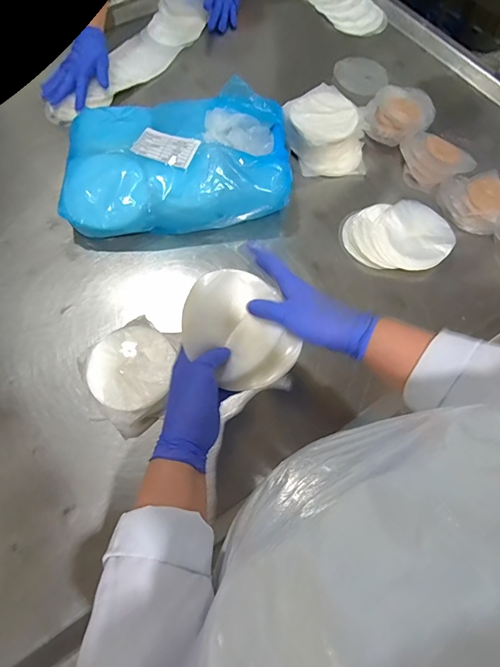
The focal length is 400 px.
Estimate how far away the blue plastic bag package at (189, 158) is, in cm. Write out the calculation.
Endpoints: (58, 199), (288, 151)
Actual size: about 42.3 cm
Apparent size = sqrt((288 - 58)^2 + (199 - 151)^2) = 235 px
Depth = focal length * actual size / apparent size = 400 * 42.3 / 235 = 72.0 cm
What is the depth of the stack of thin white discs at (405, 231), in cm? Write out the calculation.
Endpoints: (340, 235), (455, 235)
Actual size: about 20.0 cm
Apparent size = 455 - 340 = 115 px
Depth = focal length * actual size / apparent size = 400 * 20.0 / 115 = 69.6 cm
